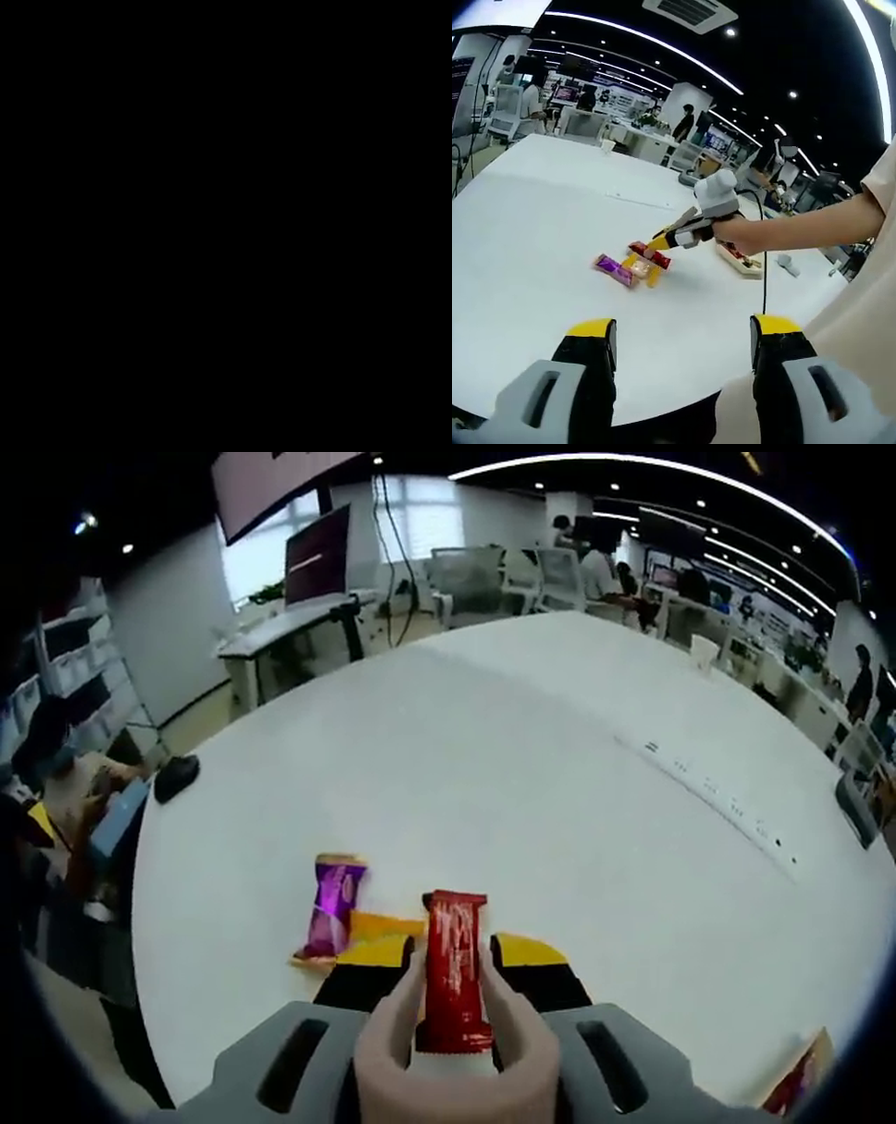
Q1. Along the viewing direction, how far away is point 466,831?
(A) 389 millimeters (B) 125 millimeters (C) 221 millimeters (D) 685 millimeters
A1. C

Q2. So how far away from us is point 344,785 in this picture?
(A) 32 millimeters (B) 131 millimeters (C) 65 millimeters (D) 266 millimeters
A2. D

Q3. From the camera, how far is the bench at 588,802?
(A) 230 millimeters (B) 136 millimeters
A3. A

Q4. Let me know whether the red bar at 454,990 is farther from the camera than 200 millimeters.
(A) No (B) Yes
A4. A

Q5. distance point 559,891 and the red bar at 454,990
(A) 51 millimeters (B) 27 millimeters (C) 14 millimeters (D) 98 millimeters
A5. D

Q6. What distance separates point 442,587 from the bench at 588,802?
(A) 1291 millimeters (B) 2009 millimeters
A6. B

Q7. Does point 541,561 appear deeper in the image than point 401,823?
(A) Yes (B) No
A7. A

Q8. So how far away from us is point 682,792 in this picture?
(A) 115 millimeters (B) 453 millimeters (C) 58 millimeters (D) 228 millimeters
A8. D

